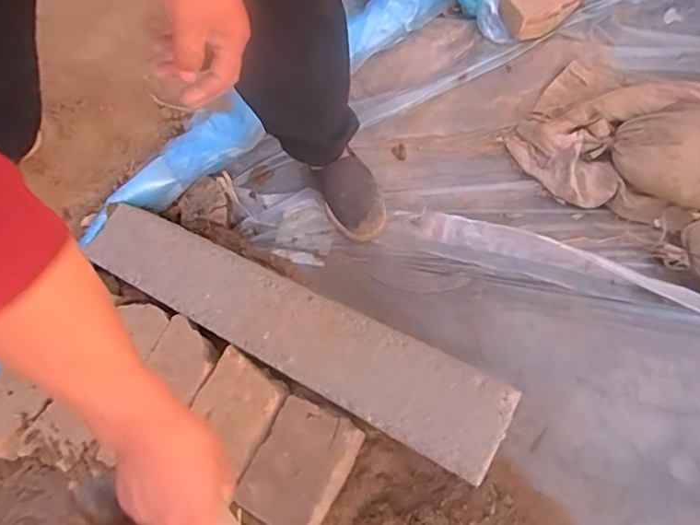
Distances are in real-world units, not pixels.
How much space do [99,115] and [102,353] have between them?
792 millimetres

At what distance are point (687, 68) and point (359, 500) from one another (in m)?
0.992

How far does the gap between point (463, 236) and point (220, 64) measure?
52.0 centimetres

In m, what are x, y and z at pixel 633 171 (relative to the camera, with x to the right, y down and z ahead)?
(0.492, -0.158, 0.897)

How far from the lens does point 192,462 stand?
44.2cm

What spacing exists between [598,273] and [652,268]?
9.2 cm

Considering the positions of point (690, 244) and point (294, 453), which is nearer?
point (294, 453)

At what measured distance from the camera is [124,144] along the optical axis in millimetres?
1039

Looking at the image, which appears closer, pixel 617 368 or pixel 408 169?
pixel 617 368

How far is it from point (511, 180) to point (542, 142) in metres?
0.089

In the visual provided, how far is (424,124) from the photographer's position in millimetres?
1019

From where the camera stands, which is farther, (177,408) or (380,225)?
(380,225)

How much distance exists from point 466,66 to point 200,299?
0.666 metres

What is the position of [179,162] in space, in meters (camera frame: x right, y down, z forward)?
(-0.309, -0.182, 0.997)

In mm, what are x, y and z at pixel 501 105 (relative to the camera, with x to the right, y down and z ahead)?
(292, -302, 1011)

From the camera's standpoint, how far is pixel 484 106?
1.017 m

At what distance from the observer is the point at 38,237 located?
1.257ft

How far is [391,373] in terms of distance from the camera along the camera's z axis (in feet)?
2.232

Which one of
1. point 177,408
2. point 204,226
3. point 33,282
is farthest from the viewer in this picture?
point 204,226

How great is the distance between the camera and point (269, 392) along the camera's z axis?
743mm

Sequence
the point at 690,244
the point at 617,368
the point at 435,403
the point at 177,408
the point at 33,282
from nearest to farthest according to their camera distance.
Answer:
the point at 33,282, the point at 177,408, the point at 435,403, the point at 617,368, the point at 690,244

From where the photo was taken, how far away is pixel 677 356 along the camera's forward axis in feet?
2.334

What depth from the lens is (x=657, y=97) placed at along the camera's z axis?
3.183ft
